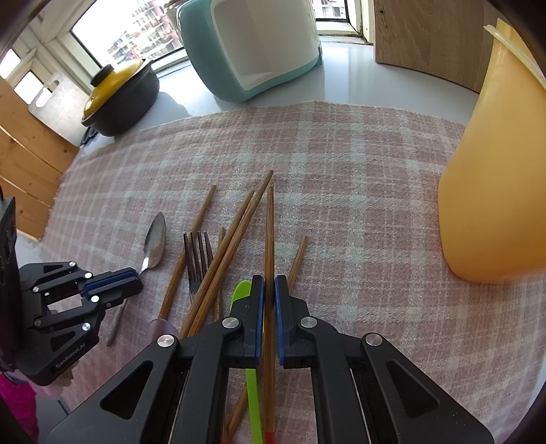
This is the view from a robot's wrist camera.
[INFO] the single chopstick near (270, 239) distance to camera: 14.1cm
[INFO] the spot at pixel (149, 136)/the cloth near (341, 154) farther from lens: The spot at pixel (149, 136)
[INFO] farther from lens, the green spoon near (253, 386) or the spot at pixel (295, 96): The spot at pixel (295, 96)
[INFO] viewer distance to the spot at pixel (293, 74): 19.3cm
